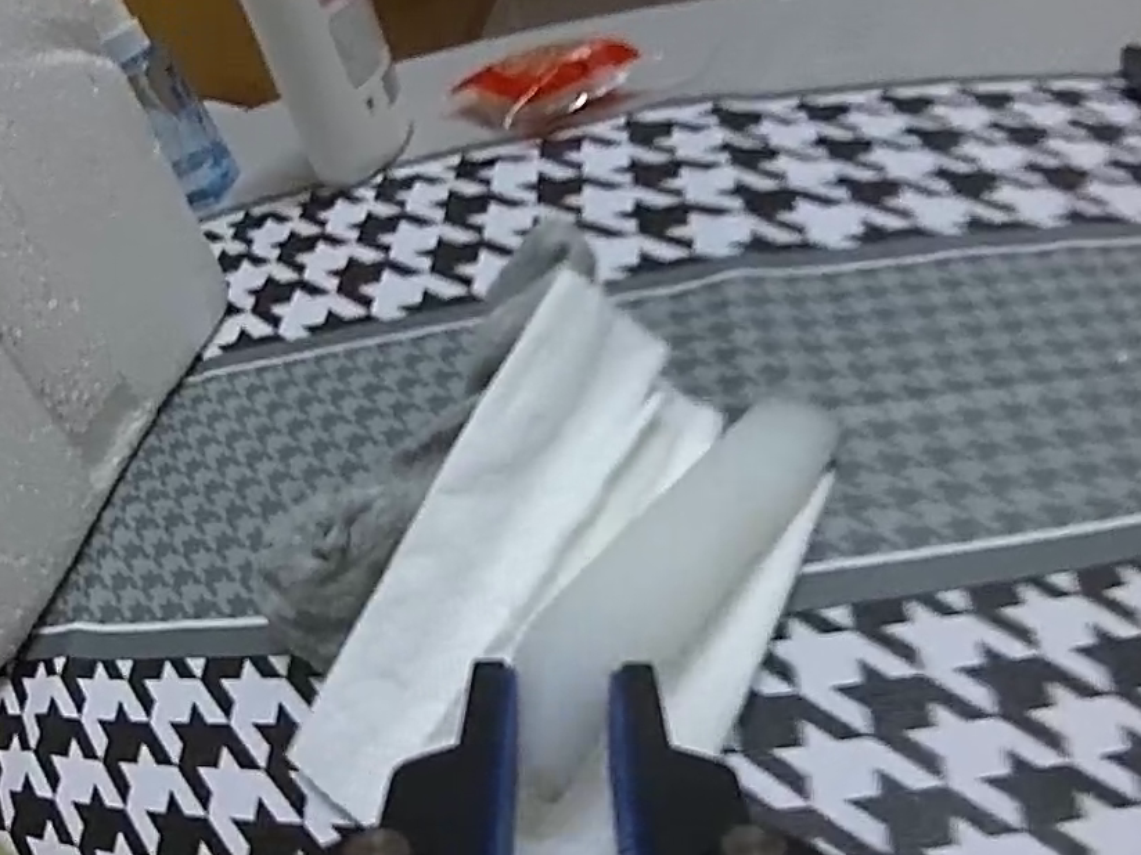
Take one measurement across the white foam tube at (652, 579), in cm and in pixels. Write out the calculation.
Real span ~ 2.3 cm
Edge pixels: (611, 543), (706, 627)
Span in the image = sqrt((706 - 611)**2 + (627 - 543)**2) = 127 px
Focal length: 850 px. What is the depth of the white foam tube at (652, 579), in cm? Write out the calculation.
Depth = focal length * real span / span in the image = 850 * 2.3 / 127 = 15.4 cm
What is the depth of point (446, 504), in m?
0.159
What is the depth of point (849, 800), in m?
0.134
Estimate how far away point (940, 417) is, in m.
0.187
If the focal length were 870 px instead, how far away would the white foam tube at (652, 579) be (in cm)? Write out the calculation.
Depth = focal length * real span / span in the image = 870 * 2.3 / 127 = 15.8 cm
